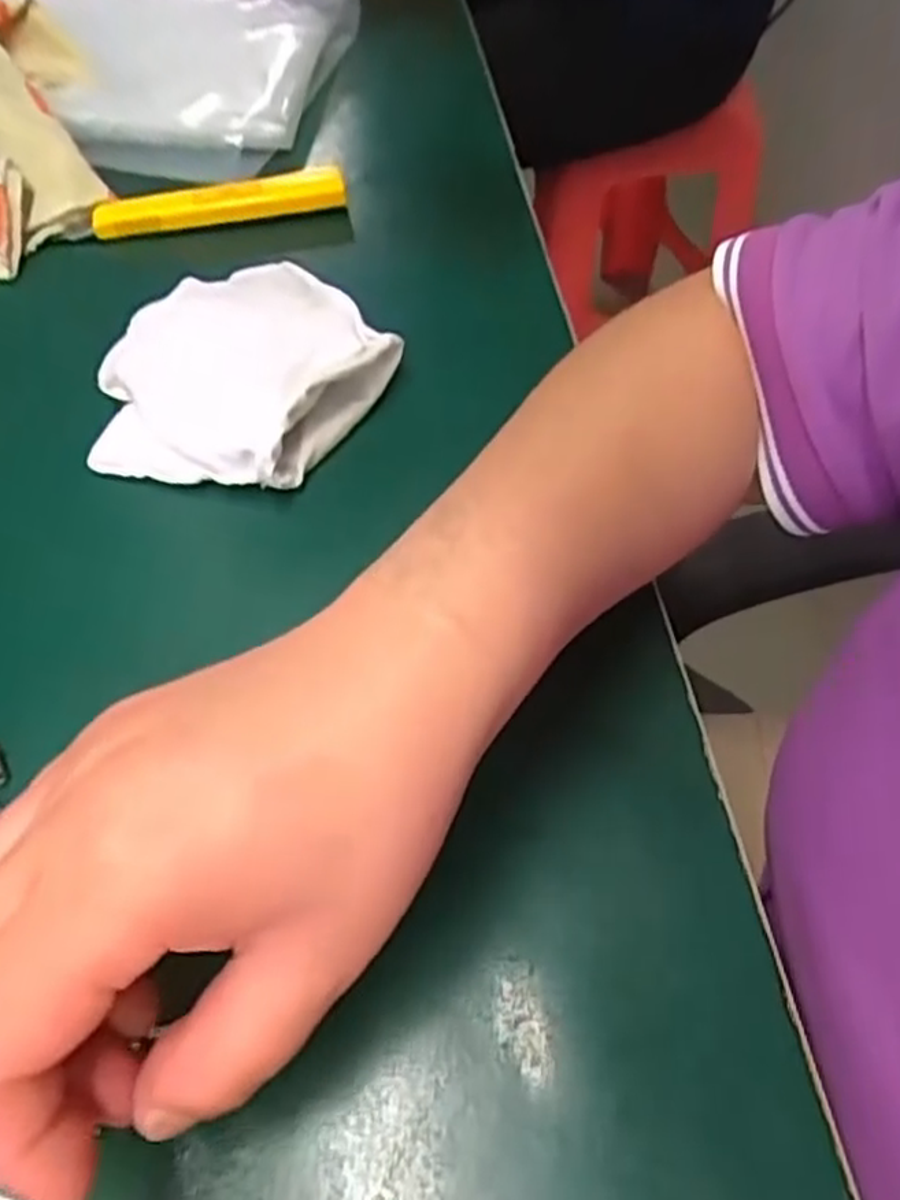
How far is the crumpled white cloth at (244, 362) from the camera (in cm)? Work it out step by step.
Endpoints: (97, 370), (395, 370)
True span ≈ 11.5 cm
Span in pixels = 395 − 97 = 298 px
Focal length ≈ 900 px
Depth = focal length × true span ÷ span in pixels = 900 × 11.5 ÷ 298 = 34.7 cm
